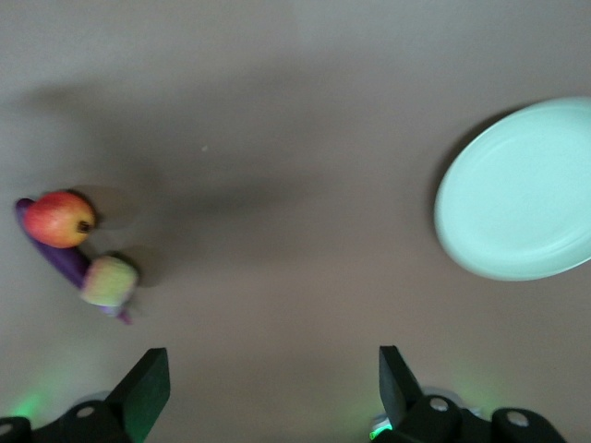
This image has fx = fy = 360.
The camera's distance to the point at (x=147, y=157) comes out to 47.2 cm.
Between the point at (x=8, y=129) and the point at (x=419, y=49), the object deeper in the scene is the point at (x=8, y=129).
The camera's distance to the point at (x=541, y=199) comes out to 42.9 cm.
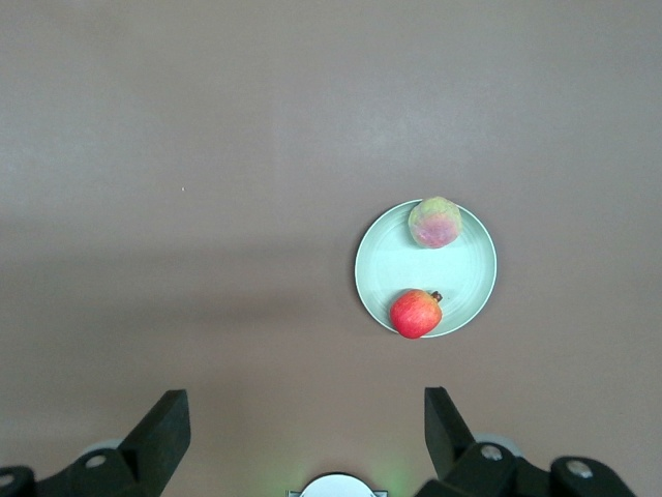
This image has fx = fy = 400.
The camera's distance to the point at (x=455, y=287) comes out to 65.1 cm.
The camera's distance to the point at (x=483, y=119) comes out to 61.1 cm.
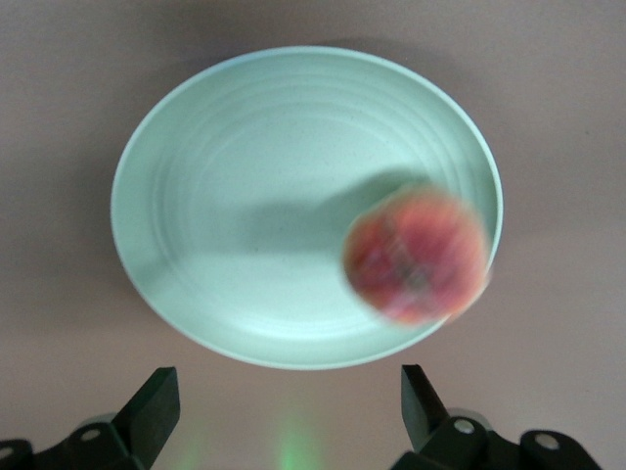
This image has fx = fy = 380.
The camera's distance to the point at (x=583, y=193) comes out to 23.3 cm.
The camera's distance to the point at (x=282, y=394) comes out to 35.6 cm.
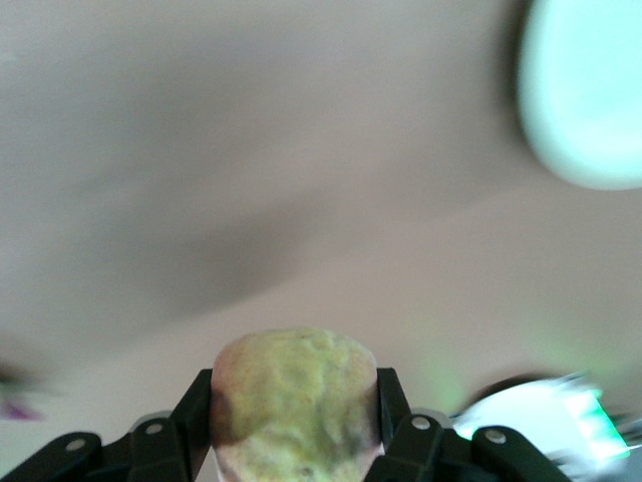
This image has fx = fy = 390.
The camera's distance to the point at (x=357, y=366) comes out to 15.3 cm.
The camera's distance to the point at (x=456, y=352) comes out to 42.9 cm.
